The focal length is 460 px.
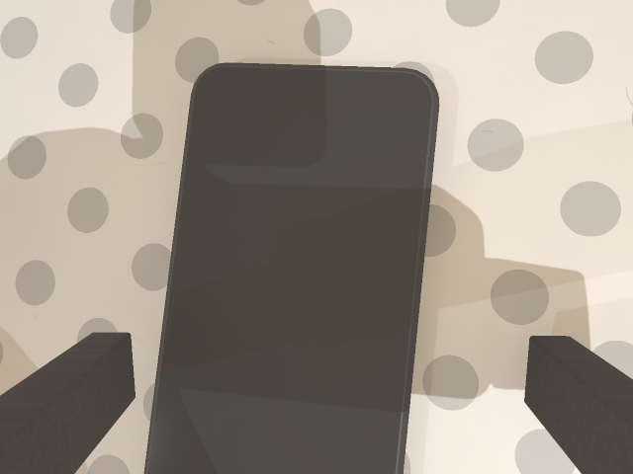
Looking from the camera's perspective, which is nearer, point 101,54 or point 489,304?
point 489,304

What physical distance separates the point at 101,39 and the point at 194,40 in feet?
0.102

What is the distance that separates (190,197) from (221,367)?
47 millimetres

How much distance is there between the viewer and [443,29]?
12.6cm

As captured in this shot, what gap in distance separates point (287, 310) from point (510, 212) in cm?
6.3

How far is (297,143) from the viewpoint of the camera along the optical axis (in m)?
0.122

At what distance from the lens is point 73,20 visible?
147 millimetres

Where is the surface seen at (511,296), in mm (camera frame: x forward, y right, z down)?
(118, 50, 15)

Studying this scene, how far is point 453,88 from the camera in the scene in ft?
0.407

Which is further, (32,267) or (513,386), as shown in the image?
(32,267)

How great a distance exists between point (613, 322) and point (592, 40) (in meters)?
0.071

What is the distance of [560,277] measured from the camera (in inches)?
4.58

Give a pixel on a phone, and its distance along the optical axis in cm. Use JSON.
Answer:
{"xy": [295, 272], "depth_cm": 12.0}

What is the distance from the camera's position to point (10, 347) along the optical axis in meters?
0.143

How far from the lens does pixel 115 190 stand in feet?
0.460

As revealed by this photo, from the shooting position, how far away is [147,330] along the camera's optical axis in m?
0.135

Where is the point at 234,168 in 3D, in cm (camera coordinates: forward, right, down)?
(12.5, -2.2, -1.9)
